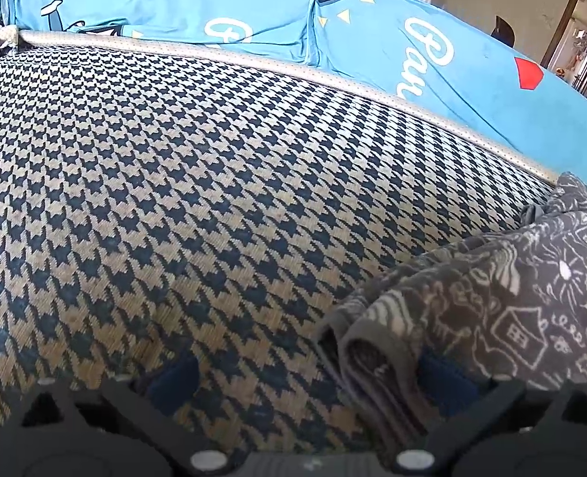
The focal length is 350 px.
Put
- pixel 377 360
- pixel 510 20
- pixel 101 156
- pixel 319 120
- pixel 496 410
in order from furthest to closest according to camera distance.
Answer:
pixel 510 20 → pixel 319 120 → pixel 101 156 → pixel 377 360 → pixel 496 410

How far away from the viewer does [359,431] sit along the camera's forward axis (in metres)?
0.144

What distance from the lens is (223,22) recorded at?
0.464 metres

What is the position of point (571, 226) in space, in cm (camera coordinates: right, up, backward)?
(25.3, 1.9, -24.7)

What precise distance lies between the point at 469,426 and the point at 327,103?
0.403 metres

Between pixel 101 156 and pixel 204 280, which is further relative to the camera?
pixel 101 156

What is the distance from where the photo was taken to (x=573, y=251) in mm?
235

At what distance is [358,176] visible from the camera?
313 mm

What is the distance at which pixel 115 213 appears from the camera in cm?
21.6

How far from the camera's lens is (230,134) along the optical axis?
31.7 centimetres

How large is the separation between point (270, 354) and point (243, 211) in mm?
111

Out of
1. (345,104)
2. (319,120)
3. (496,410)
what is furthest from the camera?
(345,104)

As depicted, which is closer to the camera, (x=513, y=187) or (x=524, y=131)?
(x=513, y=187)

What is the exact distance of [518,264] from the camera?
0.205 meters

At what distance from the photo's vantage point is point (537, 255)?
21.8 cm

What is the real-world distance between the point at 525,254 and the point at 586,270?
9.2 centimetres

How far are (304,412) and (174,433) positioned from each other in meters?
0.094

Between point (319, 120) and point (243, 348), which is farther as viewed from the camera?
point (319, 120)

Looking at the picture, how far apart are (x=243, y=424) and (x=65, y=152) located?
10.63 inches

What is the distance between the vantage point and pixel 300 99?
402 mm

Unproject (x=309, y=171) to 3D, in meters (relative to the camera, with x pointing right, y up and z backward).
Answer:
(0.014, 0.058, -0.298)

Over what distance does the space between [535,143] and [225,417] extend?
0.587 meters

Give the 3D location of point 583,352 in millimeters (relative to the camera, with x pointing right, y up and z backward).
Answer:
(196, -71, -167)
